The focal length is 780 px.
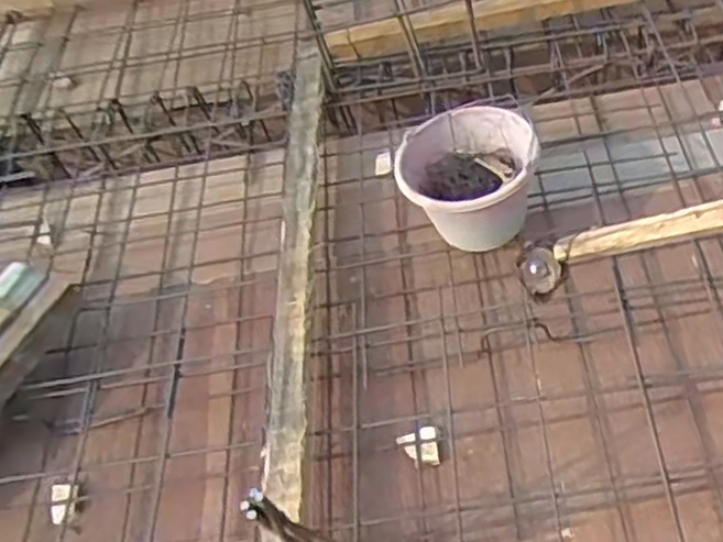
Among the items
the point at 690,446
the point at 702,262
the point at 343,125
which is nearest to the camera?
the point at 690,446

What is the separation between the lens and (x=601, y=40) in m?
1.77

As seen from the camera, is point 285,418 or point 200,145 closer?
point 285,418

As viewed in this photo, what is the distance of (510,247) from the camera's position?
146.2cm

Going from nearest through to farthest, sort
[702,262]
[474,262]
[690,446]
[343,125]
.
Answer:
1. [690,446]
2. [702,262]
3. [474,262]
4. [343,125]

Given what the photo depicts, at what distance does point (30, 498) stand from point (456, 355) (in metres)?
0.74

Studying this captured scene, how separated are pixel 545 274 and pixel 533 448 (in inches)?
17.85

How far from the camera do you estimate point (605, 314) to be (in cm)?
134.1

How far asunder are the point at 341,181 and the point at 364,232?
155mm

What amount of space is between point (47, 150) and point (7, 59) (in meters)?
0.29

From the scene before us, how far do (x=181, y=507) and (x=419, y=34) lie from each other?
1.09 metres

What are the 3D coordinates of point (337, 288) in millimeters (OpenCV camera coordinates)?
(-40, 33, 1527)

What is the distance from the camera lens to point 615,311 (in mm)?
1337

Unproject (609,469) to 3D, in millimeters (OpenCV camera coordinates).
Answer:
(398, 323, 1217)

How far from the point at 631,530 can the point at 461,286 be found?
0.56 m

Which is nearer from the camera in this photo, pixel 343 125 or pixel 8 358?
pixel 8 358

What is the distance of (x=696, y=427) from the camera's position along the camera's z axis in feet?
3.94

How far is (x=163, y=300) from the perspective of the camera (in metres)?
1.58

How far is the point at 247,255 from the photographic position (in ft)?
5.41

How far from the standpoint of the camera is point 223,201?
68.13 inches

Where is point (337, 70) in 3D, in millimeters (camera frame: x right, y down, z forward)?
(-49, -457, 1815)

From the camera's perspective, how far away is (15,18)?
7.069 feet
